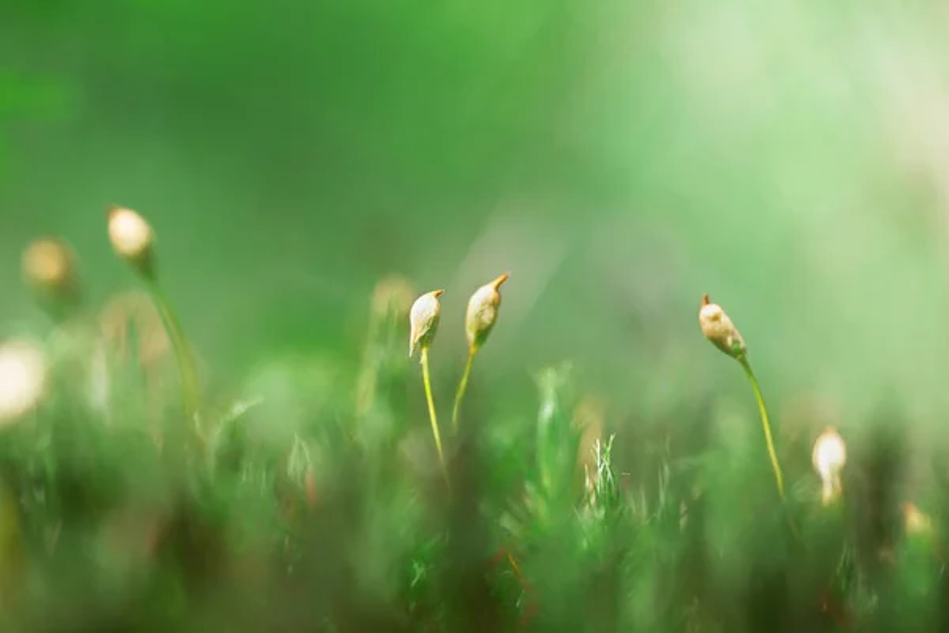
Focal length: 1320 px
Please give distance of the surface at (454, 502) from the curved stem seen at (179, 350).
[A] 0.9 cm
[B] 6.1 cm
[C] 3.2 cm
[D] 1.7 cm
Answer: C
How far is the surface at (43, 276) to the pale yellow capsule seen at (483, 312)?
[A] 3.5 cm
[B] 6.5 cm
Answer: A
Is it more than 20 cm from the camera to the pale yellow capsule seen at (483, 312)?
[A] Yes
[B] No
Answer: B
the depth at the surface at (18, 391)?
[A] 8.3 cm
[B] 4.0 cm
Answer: A
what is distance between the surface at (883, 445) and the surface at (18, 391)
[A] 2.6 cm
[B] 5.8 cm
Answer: B
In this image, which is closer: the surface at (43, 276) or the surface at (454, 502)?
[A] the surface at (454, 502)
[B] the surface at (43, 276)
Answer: A
